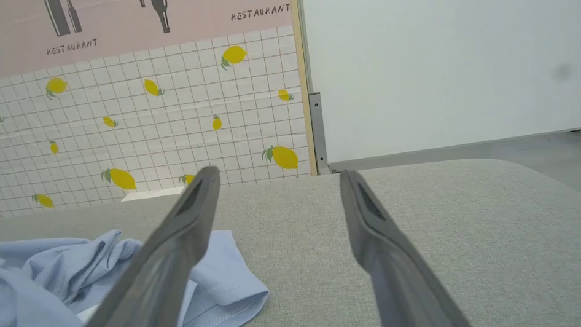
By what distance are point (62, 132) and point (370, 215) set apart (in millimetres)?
1192

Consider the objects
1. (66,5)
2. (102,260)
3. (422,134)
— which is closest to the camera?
(102,260)

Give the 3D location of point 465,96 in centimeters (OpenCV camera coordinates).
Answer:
(64.1, -24.6, 114.2)

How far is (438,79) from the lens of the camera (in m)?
1.11

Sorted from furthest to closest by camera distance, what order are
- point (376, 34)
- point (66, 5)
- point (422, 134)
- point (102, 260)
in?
point (422, 134)
point (376, 34)
point (66, 5)
point (102, 260)

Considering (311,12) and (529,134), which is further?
(529,134)

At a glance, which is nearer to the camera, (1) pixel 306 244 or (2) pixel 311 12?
(1) pixel 306 244

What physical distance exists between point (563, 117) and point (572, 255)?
3.929 ft

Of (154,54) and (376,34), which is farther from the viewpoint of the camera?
(376,34)

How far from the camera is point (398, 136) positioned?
119.7 centimetres

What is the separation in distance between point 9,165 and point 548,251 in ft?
4.76

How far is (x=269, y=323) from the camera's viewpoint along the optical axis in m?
0.26

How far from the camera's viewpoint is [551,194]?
1.320 ft

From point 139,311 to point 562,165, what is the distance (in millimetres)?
1470

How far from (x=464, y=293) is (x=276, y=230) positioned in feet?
0.65

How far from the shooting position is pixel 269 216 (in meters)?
0.41

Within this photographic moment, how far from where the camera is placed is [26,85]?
894 mm

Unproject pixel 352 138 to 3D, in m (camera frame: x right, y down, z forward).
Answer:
(0.242, -0.097, 1.196)

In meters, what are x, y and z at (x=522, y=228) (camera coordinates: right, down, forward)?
(0.252, 0.070, 0.345)

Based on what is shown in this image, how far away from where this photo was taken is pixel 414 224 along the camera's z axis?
1.195 feet

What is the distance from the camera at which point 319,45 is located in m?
1.05

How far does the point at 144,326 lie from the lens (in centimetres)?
5.8

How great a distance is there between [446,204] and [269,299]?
25.6 cm
